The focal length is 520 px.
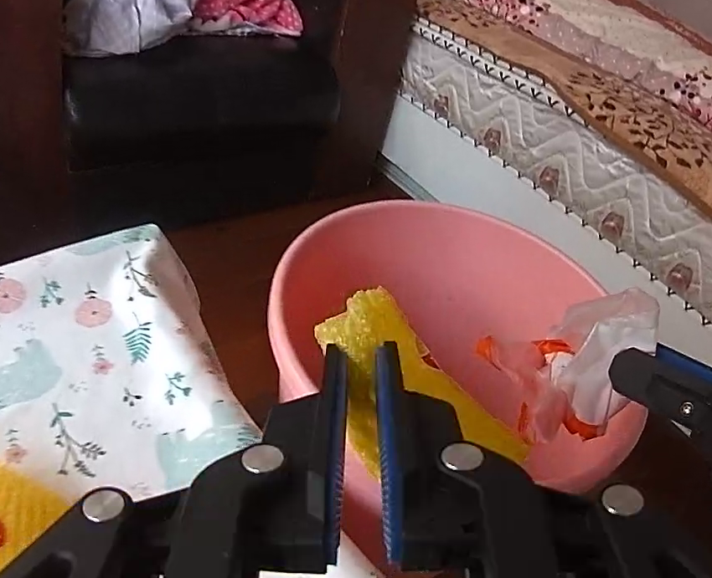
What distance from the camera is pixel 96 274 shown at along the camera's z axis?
0.933 feet

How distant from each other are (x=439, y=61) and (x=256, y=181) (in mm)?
473

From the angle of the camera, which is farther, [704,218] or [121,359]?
[704,218]

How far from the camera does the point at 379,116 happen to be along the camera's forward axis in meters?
1.155

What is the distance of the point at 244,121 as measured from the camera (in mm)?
923

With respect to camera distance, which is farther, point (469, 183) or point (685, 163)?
point (469, 183)

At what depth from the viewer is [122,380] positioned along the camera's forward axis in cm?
24.7

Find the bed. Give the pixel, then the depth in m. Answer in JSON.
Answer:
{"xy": [660, 98], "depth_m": 0.870}

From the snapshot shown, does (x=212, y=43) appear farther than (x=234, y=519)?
Yes

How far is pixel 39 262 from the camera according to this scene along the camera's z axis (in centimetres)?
27.0

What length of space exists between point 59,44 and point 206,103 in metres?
0.299

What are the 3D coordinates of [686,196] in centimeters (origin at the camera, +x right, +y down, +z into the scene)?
(52.3, -13.3, 68.5)

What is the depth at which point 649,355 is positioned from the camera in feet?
0.577

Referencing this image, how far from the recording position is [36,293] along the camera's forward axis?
261 millimetres

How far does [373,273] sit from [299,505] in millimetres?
300

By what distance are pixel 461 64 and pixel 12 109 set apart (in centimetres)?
86.4

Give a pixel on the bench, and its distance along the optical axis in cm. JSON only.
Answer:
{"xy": [49, 330], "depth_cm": 25.3}

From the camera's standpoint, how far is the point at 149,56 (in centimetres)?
82.4

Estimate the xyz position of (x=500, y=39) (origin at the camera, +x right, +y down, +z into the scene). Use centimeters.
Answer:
(30.7, -52.0, 96.5)
